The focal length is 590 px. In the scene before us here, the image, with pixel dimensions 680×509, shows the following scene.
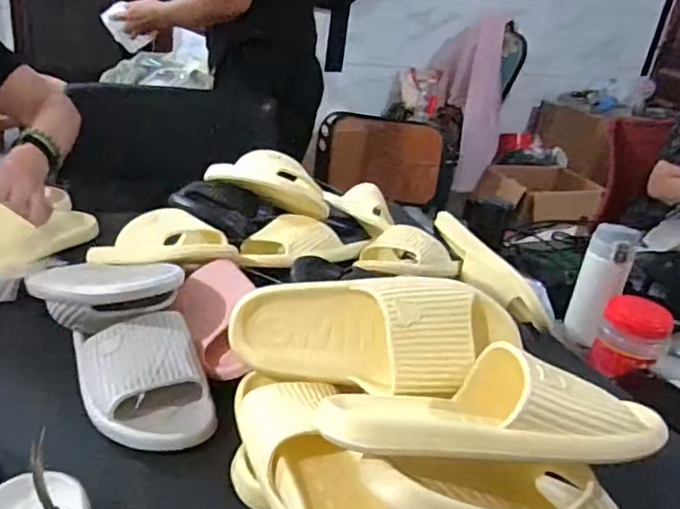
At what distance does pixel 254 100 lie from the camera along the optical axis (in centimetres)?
169.9

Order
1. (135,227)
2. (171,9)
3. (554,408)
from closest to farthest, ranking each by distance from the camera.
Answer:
(554,408), (135,227), (171,9)

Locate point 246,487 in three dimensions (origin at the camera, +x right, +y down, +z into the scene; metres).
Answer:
(-0.078, 0.194, 0.491)

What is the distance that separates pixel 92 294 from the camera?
576 mm

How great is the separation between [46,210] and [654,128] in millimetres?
2137

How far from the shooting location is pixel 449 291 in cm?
52.0

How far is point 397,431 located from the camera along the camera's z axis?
0.421 m

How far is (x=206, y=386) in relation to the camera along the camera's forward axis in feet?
1.904

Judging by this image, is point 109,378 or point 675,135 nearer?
point 109,378

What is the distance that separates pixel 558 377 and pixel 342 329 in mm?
191

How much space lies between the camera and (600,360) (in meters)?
0.919

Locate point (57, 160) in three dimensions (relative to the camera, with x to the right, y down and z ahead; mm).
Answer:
(-460, -152, 943)

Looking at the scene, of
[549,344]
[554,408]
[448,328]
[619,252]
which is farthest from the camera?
[619,252]

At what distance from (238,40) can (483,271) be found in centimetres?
114.1

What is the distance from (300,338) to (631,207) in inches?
80.86

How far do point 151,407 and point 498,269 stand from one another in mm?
496

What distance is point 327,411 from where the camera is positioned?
44.0 cm

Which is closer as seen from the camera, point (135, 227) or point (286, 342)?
point (286, 342)

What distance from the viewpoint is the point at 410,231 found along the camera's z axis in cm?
83.8

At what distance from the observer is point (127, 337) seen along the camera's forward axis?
58.3 cm

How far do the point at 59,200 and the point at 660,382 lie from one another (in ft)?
3.127

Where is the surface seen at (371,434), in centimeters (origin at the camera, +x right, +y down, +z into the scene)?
(2.2, 12.9, 42.3)
